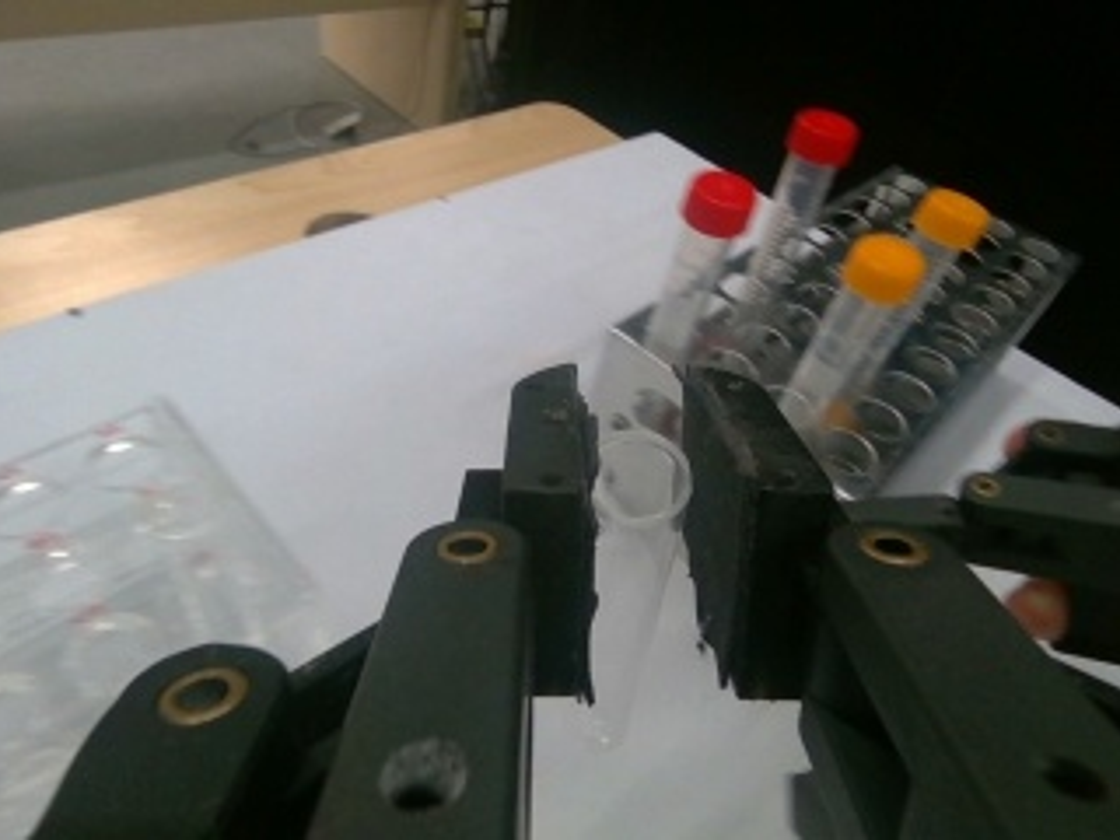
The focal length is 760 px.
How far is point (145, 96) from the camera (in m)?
1.844
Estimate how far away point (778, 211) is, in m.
0.287
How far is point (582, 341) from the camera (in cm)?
37.2
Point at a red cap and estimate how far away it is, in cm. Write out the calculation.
Pixel: (719, 194)
Endpoints: (688, 193), (751, 214)
Size in the image = √((751 − 688)² + (214 − 193)²) = 66 px
Real size ≈ 1.9 cm
Depth = focal length × real size ÷ size in the image = 760 × 1.9 ÷ 66 = 21.9 cm
